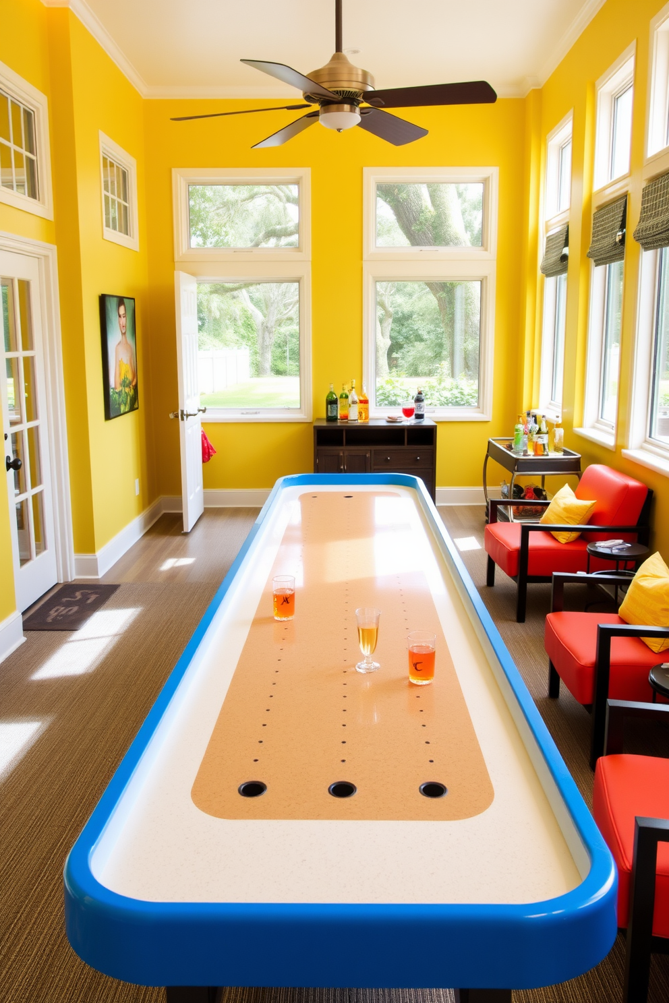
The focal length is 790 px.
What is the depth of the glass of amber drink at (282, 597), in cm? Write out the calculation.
Edge pixels: (283, 574), (283, 620)
True size ≈ 13.5 cm
Size in the image = 620 - 574 = 46 px
Depth = focal length · true size / size in the image = 790 · 13.5 / 46 = 231.8 cm
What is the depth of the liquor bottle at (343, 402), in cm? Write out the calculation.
Edge pixels: (343, 383), (343, 420)
True size ≈ 32.7 cm
Size in the image = 420 - 383 = 37 px
Depth = focal length · true size / size in the image = 790 · 32.7 / 37 = 698.2 cm
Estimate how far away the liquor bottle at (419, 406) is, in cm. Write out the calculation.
Edge pixels: (419, 387), (419, 421)
True size ≈ 29.8 cm
Size in the image = 421 - 387 = 34 px
Depth = focal length · true size / size in the image = 790 · 29.8 / 34 = 692.4 cm
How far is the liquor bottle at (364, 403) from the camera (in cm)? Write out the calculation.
Edge pixels: (363, 387), (363, 422)
True size ≈ 31.7 cm
Size in the image = 422 - 387 = 35 px
Depth = focal length · true size / size in the image = 790 · 31.7 / 35 = 715.5 cm
